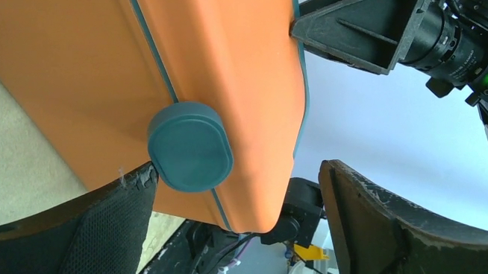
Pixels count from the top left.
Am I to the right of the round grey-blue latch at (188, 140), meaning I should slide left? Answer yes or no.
Yes
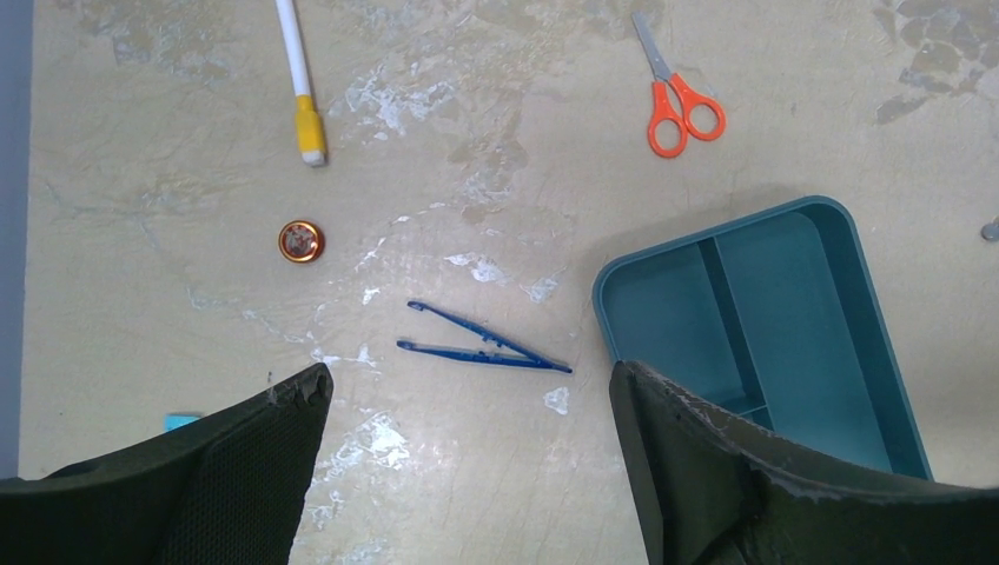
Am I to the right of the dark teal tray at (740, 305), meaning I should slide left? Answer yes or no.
No
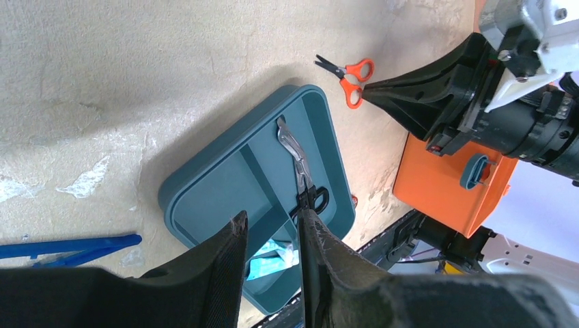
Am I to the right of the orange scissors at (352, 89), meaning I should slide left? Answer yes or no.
No
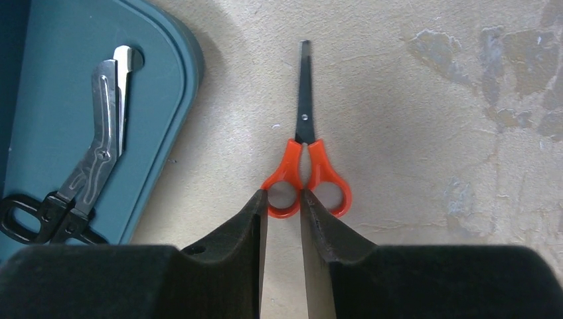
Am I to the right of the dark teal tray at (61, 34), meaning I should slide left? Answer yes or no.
Yes
